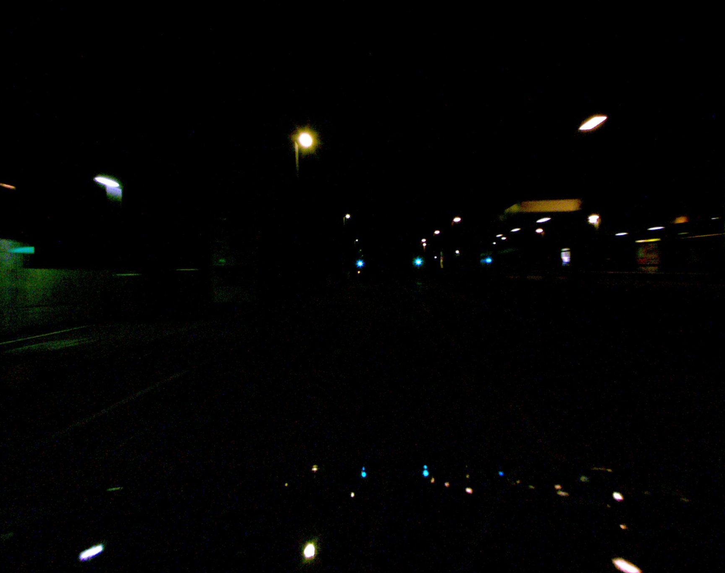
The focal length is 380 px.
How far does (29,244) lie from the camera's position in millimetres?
24271

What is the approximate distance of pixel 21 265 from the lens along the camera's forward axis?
9.24 m

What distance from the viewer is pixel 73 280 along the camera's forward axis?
12103mm

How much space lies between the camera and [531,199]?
13.3m

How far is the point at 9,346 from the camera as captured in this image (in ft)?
29.7

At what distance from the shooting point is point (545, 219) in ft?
47.8

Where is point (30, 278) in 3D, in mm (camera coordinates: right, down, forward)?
(-8915, -269, 11236)

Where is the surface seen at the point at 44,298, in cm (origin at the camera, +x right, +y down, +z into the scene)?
(-877, 30, 1154)

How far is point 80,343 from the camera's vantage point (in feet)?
29.9

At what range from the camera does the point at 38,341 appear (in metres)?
9.60

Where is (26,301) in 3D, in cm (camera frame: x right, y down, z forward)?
(-899, 37, 1123)

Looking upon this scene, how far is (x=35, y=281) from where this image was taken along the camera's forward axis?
11.4m
